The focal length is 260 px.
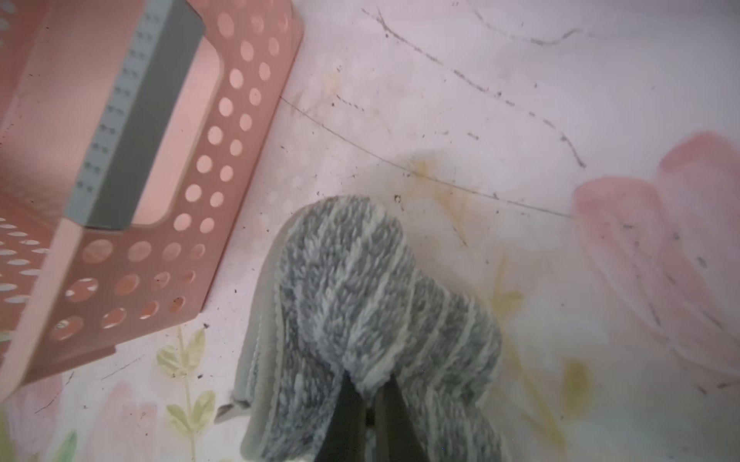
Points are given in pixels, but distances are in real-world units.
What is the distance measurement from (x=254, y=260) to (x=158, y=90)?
0.308 ft

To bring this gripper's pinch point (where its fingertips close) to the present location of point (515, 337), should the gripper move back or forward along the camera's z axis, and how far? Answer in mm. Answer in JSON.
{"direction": "forward", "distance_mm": 30}

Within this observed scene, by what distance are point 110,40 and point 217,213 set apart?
7.81 inches

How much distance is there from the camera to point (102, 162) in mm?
85

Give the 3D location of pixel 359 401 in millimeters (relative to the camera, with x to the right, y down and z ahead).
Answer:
(-2, 48, 75)

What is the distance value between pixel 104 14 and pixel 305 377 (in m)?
0.327

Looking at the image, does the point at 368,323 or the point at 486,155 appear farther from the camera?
the point at 486,155

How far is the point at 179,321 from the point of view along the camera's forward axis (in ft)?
0.492

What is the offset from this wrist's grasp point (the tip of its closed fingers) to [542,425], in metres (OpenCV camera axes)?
(0.080, 0.035, 0.024)

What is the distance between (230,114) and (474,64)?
0.440 feet

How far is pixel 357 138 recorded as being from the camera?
0.506 feet

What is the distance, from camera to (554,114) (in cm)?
13.2

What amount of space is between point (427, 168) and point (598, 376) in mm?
120

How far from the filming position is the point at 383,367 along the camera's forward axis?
78mm

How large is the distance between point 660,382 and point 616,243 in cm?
5.7

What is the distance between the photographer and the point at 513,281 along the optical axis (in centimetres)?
12.8

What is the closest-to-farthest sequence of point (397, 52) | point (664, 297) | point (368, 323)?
point (368, 323)
point (664, 297)
point (397, 52)

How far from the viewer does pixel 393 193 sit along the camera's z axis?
0.480 ft

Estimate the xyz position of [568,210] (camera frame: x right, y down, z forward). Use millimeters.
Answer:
(98, -7, 126)

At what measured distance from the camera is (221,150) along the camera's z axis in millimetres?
136

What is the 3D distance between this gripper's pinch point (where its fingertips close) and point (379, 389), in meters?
0.018

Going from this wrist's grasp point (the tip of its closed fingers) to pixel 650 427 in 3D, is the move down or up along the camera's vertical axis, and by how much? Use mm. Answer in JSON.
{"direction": "down", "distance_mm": 30}

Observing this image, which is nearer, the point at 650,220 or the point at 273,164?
the point at 650,220

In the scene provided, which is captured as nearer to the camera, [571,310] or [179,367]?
[571,310]

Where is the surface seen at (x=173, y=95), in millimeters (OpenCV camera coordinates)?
(-72, -45, 96)

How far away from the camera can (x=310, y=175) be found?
15.8 cm

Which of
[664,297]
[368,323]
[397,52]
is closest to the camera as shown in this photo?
[368,323]
